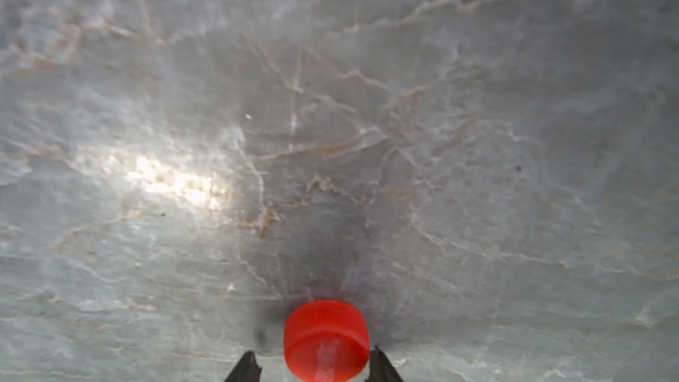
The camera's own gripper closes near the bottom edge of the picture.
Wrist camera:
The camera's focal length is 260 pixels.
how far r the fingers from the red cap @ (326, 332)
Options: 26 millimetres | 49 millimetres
26 millimetres
